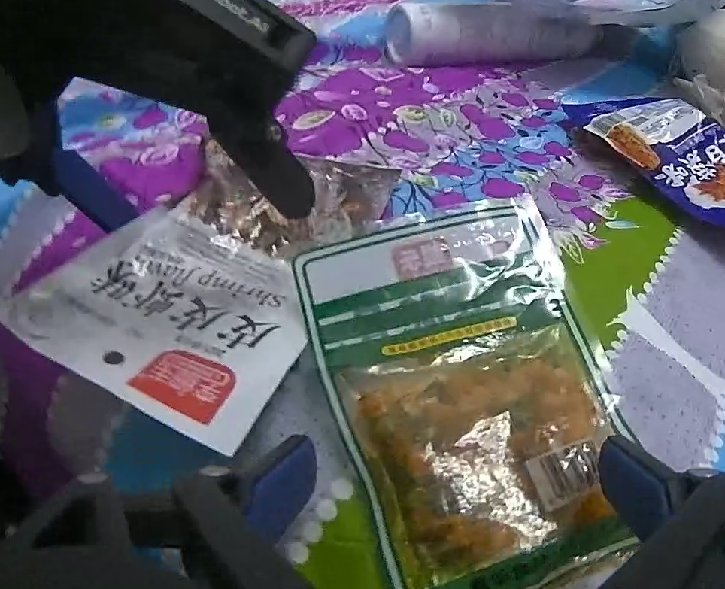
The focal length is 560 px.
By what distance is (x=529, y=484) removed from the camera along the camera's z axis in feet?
0.532

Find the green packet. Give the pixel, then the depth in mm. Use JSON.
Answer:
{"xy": [450, 373], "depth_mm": 191}

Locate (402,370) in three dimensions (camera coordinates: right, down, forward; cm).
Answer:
(1.4, 2.6, 19.3)

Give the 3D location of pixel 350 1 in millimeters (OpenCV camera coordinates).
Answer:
(-25, -325, 564)

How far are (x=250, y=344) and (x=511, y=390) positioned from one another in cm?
9.5

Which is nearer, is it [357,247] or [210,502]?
[210,502]

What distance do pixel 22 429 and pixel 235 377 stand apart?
10.8 cm

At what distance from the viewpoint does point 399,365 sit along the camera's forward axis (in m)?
0.195

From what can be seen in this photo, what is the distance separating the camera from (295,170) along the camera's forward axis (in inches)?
6.94

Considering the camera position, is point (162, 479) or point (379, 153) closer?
point (162, 479)

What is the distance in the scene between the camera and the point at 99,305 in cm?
20.7

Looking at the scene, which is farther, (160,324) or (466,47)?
(466,47)

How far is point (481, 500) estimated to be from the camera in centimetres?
16.0

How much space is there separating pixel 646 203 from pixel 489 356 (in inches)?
7.34

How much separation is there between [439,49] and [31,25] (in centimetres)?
35.7

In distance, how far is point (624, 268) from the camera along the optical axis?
0.252m

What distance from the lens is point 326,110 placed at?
1.146 ft

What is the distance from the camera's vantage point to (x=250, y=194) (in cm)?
25.2
